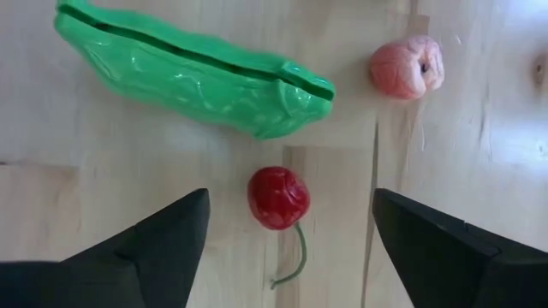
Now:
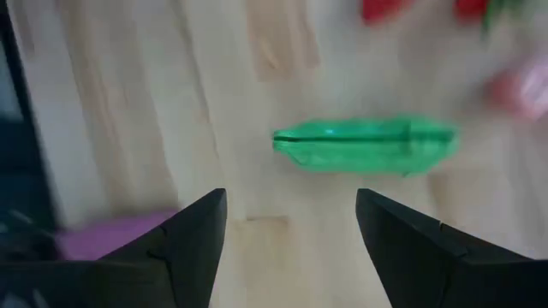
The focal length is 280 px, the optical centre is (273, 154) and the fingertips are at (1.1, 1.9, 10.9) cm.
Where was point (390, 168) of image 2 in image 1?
[242, 113]
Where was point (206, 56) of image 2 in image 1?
out of view
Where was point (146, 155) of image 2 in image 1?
out of view
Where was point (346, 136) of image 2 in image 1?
[190, 49]
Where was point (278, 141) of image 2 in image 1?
[63, 15]
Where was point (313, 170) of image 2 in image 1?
[128, 93]
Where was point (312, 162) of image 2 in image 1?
[127, 77]
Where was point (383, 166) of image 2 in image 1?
[233, 107]
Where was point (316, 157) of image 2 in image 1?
[134, 68]
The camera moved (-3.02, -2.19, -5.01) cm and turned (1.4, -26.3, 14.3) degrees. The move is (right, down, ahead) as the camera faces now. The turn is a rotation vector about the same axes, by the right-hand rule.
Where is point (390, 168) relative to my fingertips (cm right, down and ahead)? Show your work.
Match in image 1: (242, 113)
Lens distortion: small
With the camera's turn undone = (242, 113) rotated by (-1.4, 26.3, -14.3) degrees = (364, 111)
Parallax in y = 111 - 168 = -57 px
Pixels from centre = 111 - 154 = -43 px
Depth = (focal length × move down - pixels from centre × move ahead) / parallax = (280 × (-2.19) - (-43) × (-5.01)) / (-57) = (-613.2 - 215.43) / (-57) = -828.63 / (-57) = 14.5 cm
Right of the camera = (x - centre x) × depth / focal length = (390 - 273) × 14.5 / 280 = 6.1 cm
Down from the camera = (y - centre y) × depth / focal length = (168 - 154) × 14.5 / 280 = 0.7 cm
From the fingertips = (right, down, depth) - fingertips = (6.1, 0.7, 14.5) - (1.1, 1.9, 10.9) = (5.0, -1.2, 3.6) cm
If I closed now, would that point be between the fingertips? no
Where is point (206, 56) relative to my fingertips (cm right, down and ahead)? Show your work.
Match in image 1: out of view, so can't triangulate
Depth ≈ 20.3 cm
Right of the camera = (x - centre x) × depth / focal length = (206 - 273) × 20.3 / 280 = -4.9 cm
Down from the camera = (y - centre y) × depth / focal length = (56 - 154) × 20.3 / 280 = -7.1 cm
From the fingertips = (right, down, depth) - fingertips = (-4.9, -7.1, 20.3) - (1.1, 1.9, 10.9) = (-6.0, -9.0, 9.4) cm
If I closed now, would that point be between the fingertips? no
